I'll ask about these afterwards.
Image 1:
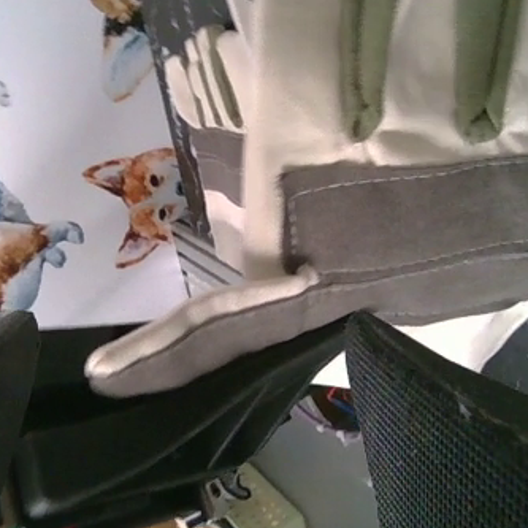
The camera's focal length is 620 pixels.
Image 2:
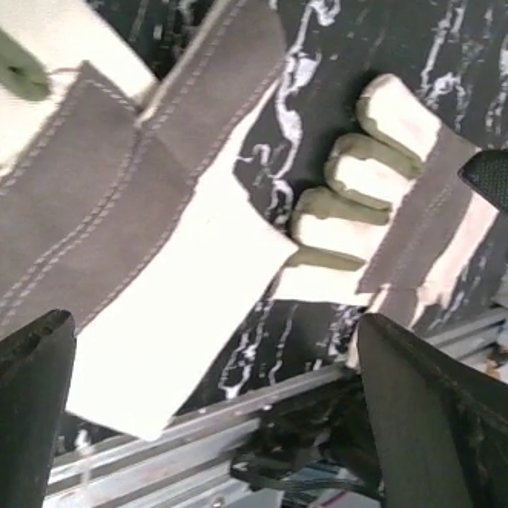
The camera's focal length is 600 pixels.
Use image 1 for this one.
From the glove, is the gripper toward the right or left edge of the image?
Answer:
Left
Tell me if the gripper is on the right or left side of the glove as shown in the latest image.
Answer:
Left
